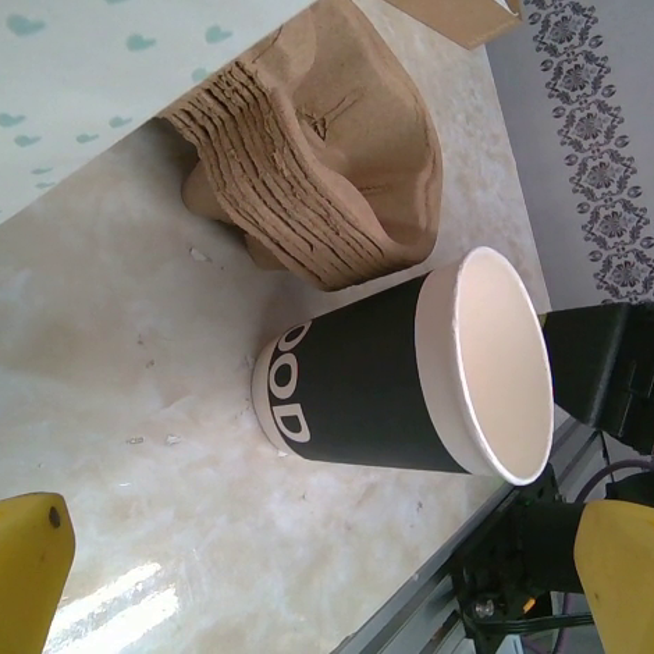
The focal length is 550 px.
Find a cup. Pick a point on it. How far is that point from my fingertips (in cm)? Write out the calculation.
Where the fingertips would meet: at (325, 524), depth ≈ 9.4 cm
Cup: at (423, 376), depth ≈ 18.1 cm
Forward = object depth − fingertip depth = 18.1 − 9.4 = 8.7 cm
Right of the fingertips ≈ 3.3 cm
Down from the fingertips ≈ -1.7 cm
Straight-line distance = √(forward² + right² + down²) = √(8.7² + 3.3² + (-1.7)²) = 9.5 cm
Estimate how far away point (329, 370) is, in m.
0.21
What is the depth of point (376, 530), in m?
0.30
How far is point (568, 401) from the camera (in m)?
0.26
